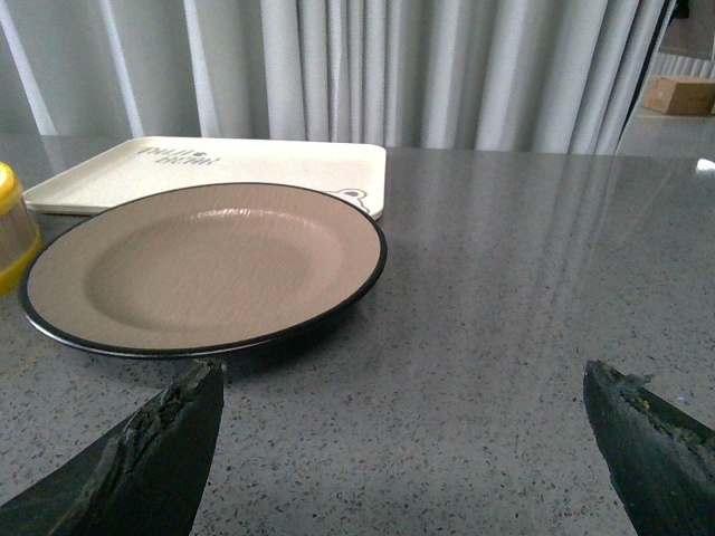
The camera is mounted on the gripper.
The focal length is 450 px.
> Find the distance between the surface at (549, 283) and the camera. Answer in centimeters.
The camera is 35.7 cm from the surface at (549, 283).
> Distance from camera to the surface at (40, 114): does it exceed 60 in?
No.
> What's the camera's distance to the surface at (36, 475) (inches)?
Roughly 7.9 in.
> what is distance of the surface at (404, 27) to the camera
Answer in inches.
It's 24.4 in away.
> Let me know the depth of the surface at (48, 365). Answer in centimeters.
Roughly 26.3 cm from the viewpoint.
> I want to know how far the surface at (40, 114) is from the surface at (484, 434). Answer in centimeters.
Best guess: 83.5 cm.
